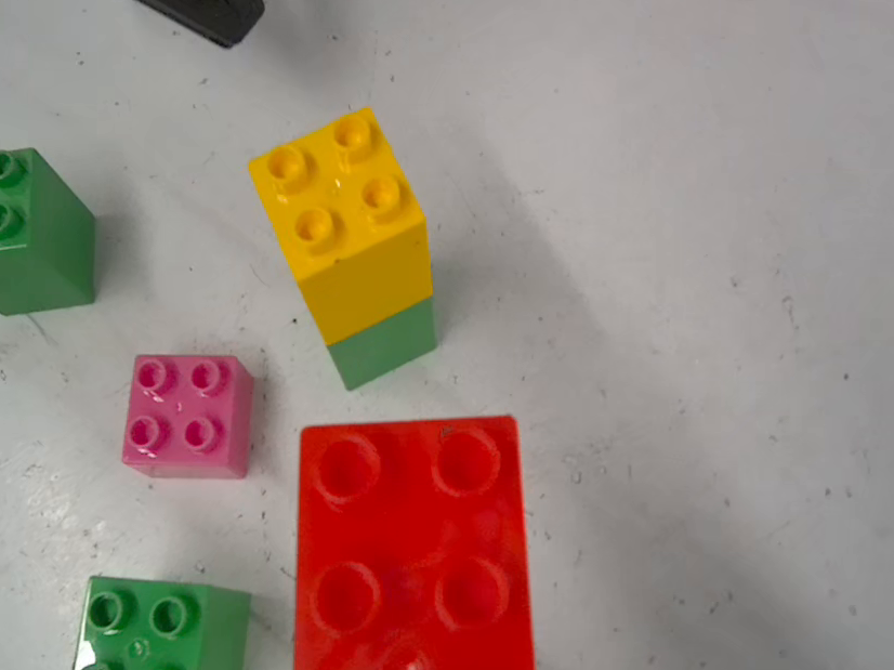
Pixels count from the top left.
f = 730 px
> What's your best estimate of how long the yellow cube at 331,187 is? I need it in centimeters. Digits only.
4.6
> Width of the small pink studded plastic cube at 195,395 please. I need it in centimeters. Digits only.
3.5
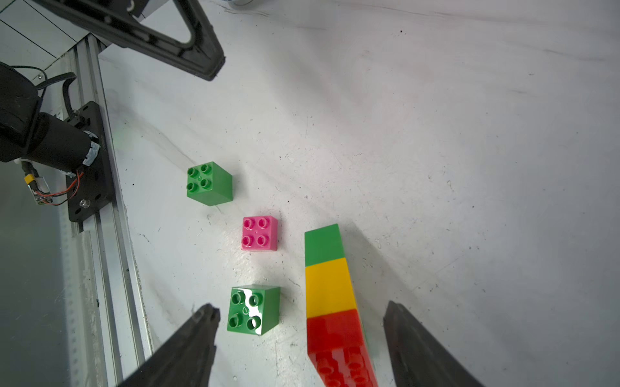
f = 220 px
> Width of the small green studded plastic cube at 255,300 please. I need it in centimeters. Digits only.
4.3
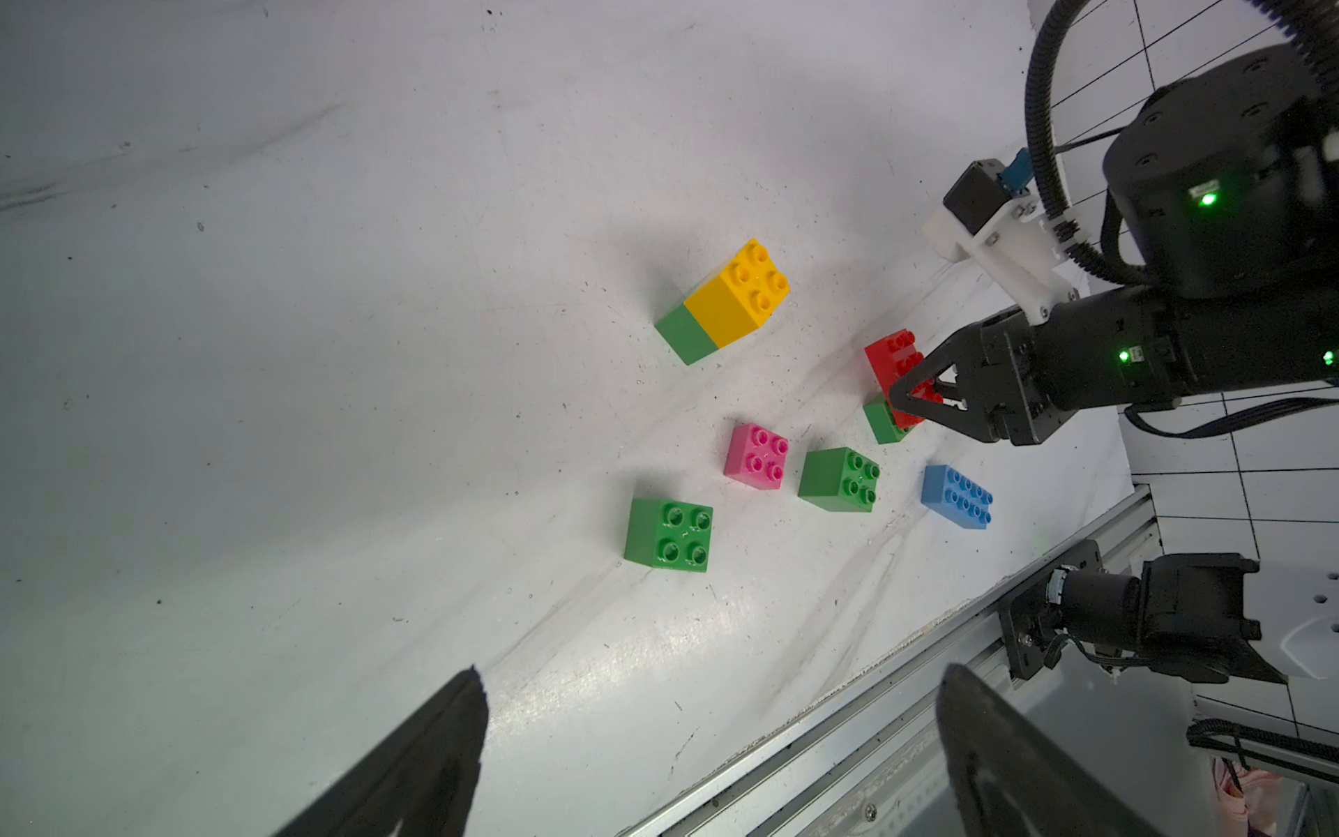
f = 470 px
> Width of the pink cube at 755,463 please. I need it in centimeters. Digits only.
3.6
